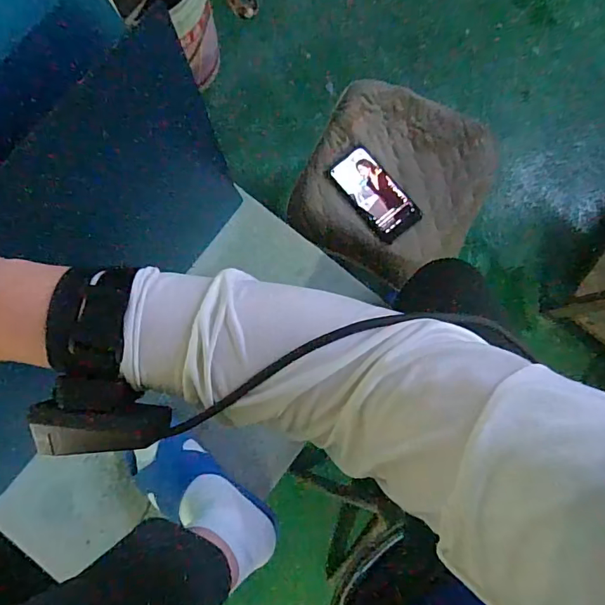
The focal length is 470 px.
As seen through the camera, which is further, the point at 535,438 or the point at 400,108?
the point at 400,108

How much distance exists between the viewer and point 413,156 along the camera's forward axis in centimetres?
82.7

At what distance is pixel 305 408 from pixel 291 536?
468 mm

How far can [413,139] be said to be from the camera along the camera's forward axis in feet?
2.725

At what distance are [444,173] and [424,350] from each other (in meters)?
0.669

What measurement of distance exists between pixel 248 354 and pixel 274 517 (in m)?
0.491

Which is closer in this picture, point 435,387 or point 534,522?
point 534,522

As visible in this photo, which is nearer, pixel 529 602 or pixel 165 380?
pixel 529 602

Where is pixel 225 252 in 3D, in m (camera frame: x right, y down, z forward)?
(-0.116, -0.076, 0.713)

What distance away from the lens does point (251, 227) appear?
721 mm

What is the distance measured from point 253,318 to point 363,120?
26.50 inches

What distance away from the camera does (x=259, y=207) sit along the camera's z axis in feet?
2.380

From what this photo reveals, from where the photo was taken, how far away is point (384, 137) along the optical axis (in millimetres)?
826

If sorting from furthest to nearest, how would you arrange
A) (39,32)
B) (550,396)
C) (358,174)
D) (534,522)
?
(358,174), (39,32), (550,396), (534,522)

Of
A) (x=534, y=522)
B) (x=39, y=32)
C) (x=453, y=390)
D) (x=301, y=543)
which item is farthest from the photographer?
(x=301, y=543)

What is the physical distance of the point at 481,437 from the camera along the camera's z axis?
0.607ft

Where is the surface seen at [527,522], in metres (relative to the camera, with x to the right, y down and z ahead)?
(0.079, 0.077, 0.165)

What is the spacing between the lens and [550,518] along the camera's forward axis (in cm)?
15.9

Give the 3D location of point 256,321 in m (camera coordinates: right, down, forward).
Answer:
(-0.024, 0.010, 0.249)

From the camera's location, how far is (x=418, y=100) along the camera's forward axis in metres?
0.836

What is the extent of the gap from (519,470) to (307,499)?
538 millimetres

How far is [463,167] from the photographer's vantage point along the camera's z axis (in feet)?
2.694

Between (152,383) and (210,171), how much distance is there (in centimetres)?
46.6
